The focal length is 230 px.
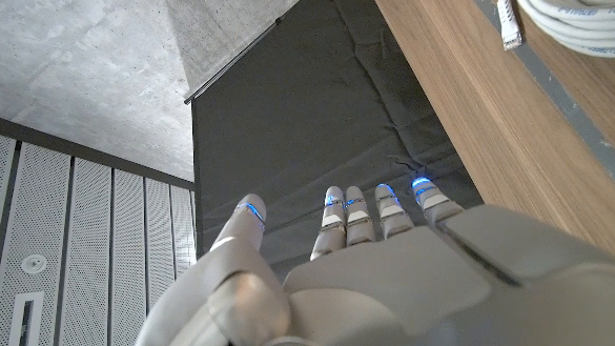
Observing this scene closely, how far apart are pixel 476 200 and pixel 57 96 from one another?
5.319 ft

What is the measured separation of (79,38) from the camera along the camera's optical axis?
2.813ft

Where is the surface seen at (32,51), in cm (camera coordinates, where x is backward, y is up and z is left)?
(-84.5, 41.7, 102.9)

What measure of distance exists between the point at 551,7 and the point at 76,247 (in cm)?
164.2

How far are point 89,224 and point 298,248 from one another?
47.91 inches

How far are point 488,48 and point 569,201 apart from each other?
6.88 inches

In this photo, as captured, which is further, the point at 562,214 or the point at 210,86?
the point at 210,86

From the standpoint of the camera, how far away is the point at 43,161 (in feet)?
3.631

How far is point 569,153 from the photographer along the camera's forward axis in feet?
0.762

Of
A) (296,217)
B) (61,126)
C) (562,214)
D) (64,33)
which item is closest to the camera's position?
(562,214)

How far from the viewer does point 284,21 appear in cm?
98.6

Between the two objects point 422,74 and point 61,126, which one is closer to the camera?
point 422,74

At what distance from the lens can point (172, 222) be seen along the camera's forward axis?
1.649m

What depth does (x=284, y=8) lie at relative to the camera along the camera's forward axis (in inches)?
38.63

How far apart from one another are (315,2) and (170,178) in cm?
155.3

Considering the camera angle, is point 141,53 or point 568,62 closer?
point 568,62

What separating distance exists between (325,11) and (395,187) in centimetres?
65.8

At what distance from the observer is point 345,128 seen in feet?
2.336

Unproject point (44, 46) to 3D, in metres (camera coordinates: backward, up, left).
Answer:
(-0.845, 0.430, 0.980)

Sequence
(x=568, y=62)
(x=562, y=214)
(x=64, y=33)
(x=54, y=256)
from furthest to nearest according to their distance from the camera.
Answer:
(x=54, y=256), (x=64, y=33), (x=562, y=214), (x=568, y=62)

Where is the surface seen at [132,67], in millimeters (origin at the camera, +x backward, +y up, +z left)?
(-1009, 422, 768)

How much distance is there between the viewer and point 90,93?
1.052 m

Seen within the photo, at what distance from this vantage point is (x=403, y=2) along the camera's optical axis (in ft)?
1.574
